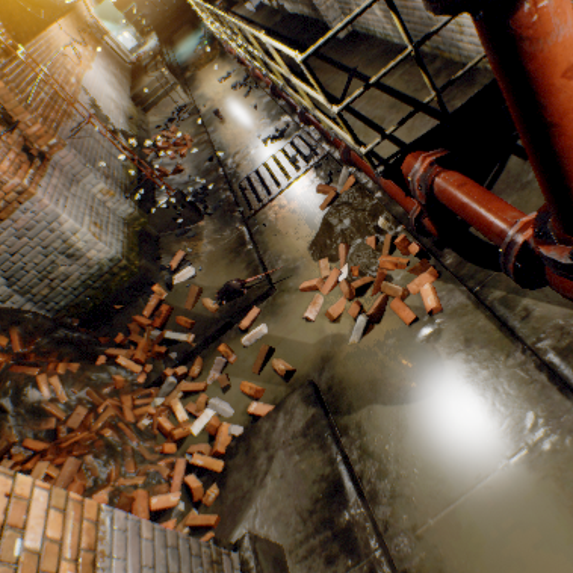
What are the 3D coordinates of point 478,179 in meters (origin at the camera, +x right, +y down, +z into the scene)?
(1.93, -1.08, 4.55)

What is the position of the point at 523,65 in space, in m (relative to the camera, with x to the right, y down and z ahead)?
(0.58, -0.54, 1.08)

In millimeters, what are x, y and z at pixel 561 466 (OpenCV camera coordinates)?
(1752, 1137, 2902)

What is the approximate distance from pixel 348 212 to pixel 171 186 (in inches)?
199

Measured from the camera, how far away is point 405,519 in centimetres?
338

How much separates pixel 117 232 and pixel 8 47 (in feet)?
10.1

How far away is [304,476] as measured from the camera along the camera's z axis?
3.96 m

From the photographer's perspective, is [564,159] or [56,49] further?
[56,49]

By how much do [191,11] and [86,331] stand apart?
2487cm

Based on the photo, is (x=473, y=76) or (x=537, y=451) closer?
(x=537, y=451)

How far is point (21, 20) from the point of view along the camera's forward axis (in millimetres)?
9470

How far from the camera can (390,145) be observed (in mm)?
4500

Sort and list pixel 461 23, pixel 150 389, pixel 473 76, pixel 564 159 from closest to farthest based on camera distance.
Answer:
pixel 564 159, pixel 461 23, pixel 473 76, pixel 150 389

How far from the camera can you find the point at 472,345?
3.82 metres

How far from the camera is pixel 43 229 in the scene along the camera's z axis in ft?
21.2

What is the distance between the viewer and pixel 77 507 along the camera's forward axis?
8.75ft

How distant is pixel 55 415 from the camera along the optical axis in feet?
19.0

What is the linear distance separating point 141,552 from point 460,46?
4730mm

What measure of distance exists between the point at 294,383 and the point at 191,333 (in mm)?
1938

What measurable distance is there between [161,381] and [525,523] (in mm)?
4566

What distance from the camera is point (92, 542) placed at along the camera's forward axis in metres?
2.60

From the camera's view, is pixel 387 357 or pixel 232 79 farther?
pixel 232 79

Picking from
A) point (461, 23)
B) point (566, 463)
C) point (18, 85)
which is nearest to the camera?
point (566, 463)
